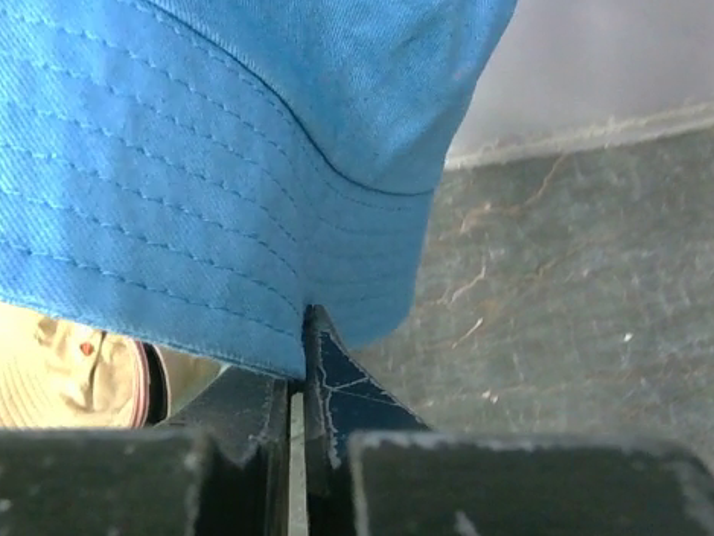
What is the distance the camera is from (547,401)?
456mm

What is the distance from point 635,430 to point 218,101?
0.407m

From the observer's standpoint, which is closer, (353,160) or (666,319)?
(353,160)

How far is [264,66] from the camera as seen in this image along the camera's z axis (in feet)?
0.365

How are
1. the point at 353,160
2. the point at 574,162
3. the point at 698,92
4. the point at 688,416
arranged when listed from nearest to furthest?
the point at 353,160
the point at 688,416
the point at 698,92
the point at 574,162

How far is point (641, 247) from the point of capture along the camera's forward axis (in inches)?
18.22

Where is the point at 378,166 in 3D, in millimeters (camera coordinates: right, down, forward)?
(5, -25, 146)

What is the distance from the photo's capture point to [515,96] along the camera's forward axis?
0.478 metres

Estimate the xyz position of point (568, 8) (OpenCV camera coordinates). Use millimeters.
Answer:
(135, -166, 388)

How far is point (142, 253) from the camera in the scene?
3.61 inches

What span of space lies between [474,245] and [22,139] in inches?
18.72

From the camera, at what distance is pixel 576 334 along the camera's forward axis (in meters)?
0.464

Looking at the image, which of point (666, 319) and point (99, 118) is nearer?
point (99, 118)

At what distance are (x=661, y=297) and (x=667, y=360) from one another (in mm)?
45

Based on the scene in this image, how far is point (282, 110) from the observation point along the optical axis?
11.6cm

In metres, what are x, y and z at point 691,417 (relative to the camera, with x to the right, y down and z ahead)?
(0.218, 0.098, 0.407)

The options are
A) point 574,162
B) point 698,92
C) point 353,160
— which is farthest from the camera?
point 574,162

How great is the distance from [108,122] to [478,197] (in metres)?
0.484

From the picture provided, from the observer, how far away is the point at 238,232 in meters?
0.104

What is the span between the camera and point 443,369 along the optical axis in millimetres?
506

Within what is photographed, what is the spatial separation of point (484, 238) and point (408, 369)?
0.433ft

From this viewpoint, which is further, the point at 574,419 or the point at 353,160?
the point at 574,419

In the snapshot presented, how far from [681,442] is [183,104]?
0.414m
